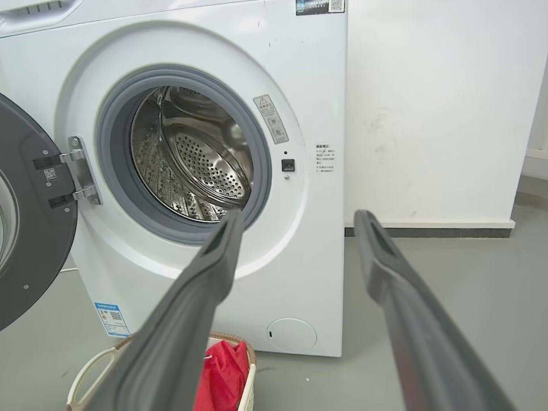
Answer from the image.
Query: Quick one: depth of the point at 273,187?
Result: about 0.514m
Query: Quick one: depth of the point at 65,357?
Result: about 0.757m
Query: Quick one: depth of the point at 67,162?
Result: about 0.544m
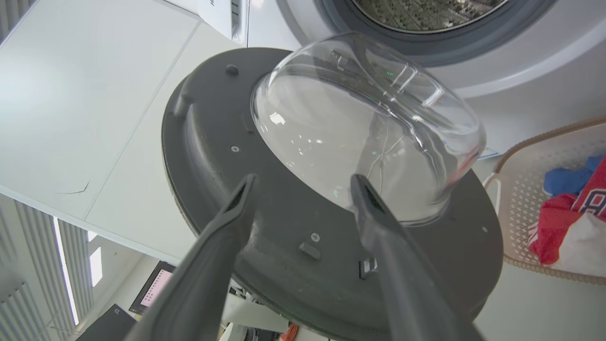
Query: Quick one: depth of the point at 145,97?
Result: about 1.120m
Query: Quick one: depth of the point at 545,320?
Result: about 0.407m
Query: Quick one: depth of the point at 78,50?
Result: about 1.088m
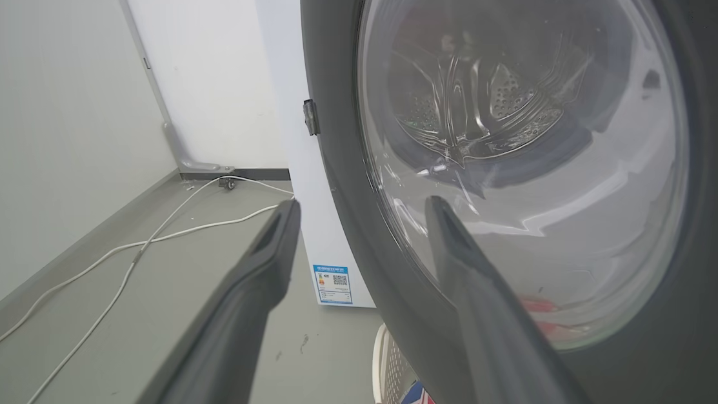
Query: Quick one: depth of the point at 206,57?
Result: about 1.014m
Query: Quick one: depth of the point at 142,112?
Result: about 1.059m
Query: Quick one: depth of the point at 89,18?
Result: about 0.850m
